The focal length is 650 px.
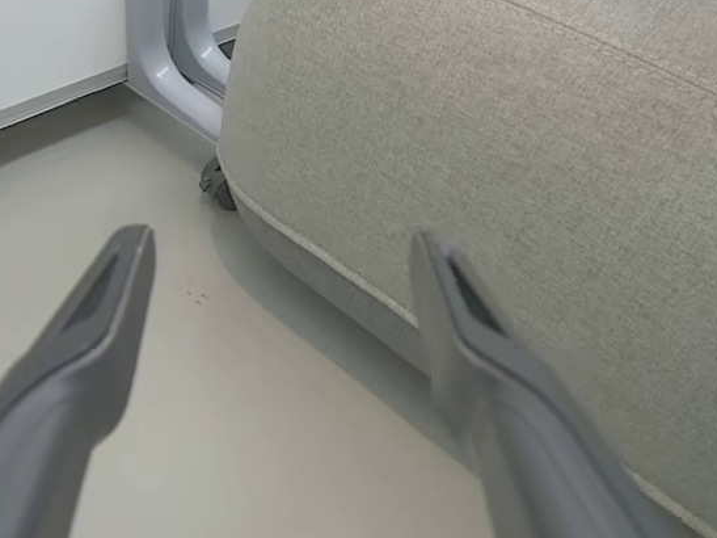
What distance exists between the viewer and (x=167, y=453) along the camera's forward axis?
46.5cm

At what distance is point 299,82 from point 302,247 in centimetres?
12.8

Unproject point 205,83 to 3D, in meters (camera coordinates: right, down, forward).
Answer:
(-0.174, -0.213, 0.703)

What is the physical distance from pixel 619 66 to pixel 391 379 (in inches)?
12.62

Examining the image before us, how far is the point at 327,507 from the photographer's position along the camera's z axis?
0.474 meters

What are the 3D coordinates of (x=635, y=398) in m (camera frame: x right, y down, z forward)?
(0.151, 0.070, 0.384)

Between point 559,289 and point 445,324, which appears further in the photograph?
point 559,289

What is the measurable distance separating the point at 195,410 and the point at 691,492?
0.327m

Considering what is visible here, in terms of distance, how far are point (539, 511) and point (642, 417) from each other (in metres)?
0.354

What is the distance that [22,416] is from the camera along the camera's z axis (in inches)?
2.62

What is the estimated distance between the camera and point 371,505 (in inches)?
19.10

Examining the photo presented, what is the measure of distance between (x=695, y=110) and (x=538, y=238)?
96 mm

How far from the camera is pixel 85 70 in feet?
2.020

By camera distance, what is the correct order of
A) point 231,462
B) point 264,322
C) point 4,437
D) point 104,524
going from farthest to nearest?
point 264,322
point 231,462
point 104,524
point 4,437

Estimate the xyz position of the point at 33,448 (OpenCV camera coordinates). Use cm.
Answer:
(-3.4, 1.9, 6.5)

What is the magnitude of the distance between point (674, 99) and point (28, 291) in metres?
0.488

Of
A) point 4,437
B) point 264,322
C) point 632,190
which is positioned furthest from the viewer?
point 264,322

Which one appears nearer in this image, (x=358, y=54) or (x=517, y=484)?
(x=517, y=484)

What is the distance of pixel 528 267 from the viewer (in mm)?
379

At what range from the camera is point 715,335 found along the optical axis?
1.121 ft

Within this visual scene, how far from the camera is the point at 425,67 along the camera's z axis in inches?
14.30

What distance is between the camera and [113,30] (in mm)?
614

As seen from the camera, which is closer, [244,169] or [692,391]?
[692,391]
